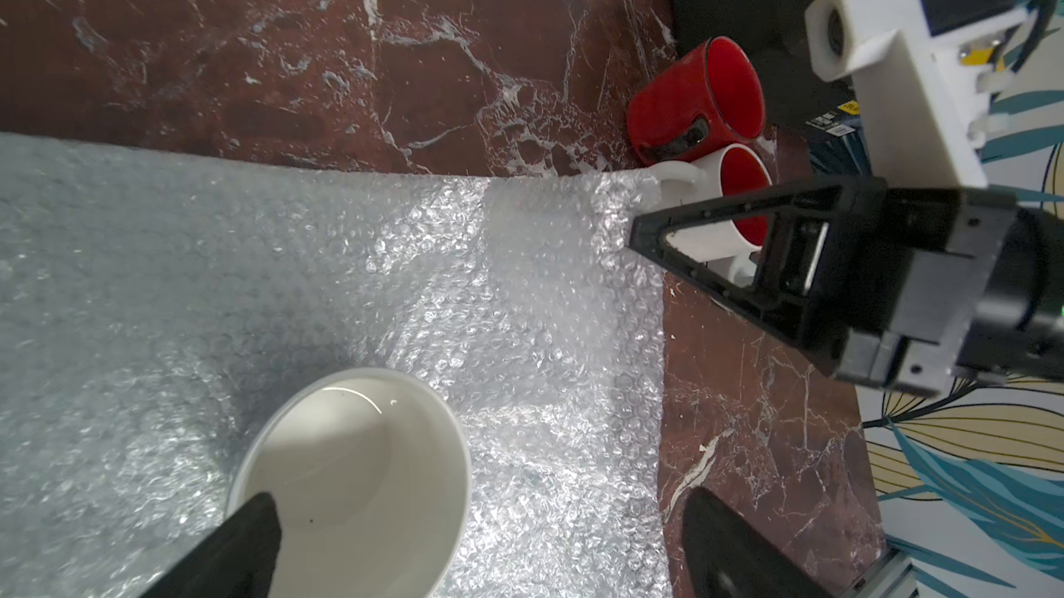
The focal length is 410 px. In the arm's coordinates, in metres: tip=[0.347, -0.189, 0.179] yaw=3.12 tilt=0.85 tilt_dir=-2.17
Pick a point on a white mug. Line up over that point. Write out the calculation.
White mug: at (357, 456)
Spot straight below the gripper: (336, 429)
Error right in the image ≈ 0.012 m
Error up in the image ≈ -0.014 m
Image right, in the arm's axes = (cos(yaw), sin(yaw)) = (cos(3.12), sin(3.12)) = (-1.000, 0.022)
Image up, in the arm's axes = (-sin(yaw), cos(yaw)) = (-0.022, -1.000)
Move = error right × image right + error up × image up = 0.012 × (-1.000, 0.022) + (-0.014) × (-0.022, -1.000) = (-0.012, 0.014) m
New position = tip + move = (0.347, -0.189) + (-0.012, 0.014) = (0.335, -0.175) m
Length of the move = √((-0.012)² + 0.014²) = 0.018 m
Lined up before the move (within 0.02 m)? 0.018 < 0.02, so yes
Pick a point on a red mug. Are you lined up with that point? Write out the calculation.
Red mug: at (697, 111)
Spot straight below the gripper: (336, 429)
Error right in the image ≈ 0.251 m
Error up in the image ≈ 0.218 m
Image right, in the arm's axes = (cos(yaw), sin(yaw)) = (cos(3.12), sin(3.12)) = (-1.000, 0.022)
Image up, in the arm's axes = (-sin(yaw), cos(yaw)) = (-0.022, -1.000)
Move = error right × image right + error up × image up = 0.251 × (-1.000, 0.022) + 0.218 × (-0.022, -1.000) = (-0.256, -0.212) m
New position = tip + move = (0.347, -0.189) + (-0.256, -0.212) = (0.091, -0.401) m
Length of the move = √((-0.256)² + (-0.212)²) = 0.332 m
Lined up (within 0.02 m)? 0.332 ≥ 0.02, so no
